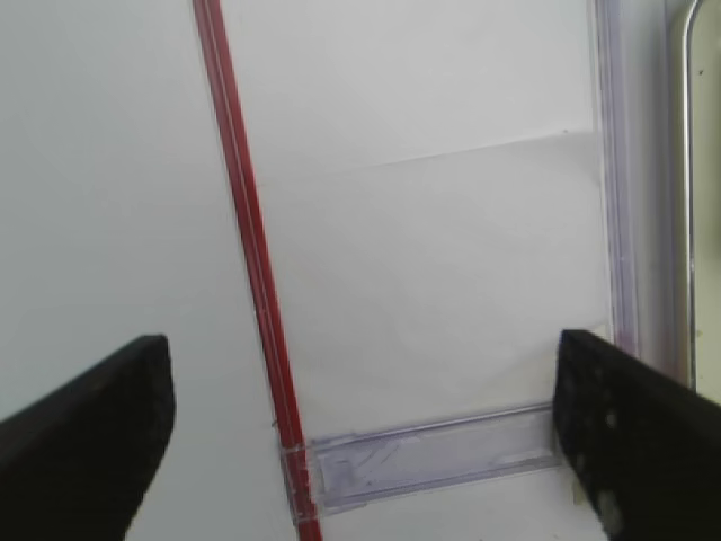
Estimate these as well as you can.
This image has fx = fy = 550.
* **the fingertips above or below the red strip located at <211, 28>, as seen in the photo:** below
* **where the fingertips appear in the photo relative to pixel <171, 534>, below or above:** above
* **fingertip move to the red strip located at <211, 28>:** left 2.4 in / up 2.7 in / forward 5.6 in
